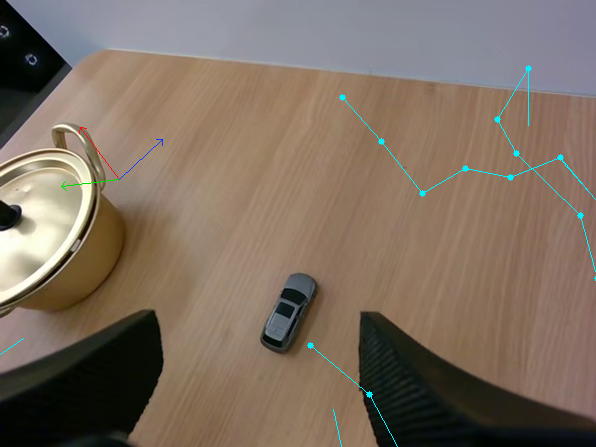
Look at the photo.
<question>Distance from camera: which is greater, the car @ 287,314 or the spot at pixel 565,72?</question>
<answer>It's the spot at pixel 565,72.</answer>
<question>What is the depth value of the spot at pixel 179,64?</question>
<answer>It's about 51.9 centimetres away.</answer>
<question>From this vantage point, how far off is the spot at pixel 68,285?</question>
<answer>Somewhere near 32.5 centimetres.</answer>
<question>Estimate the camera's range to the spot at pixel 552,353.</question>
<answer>It's about 25.3 centimetres away.</answer>
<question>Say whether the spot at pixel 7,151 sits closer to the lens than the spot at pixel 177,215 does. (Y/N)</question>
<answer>N</answer>
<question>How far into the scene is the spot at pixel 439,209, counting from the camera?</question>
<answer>Approximately 32.4 centimetres.</answer>
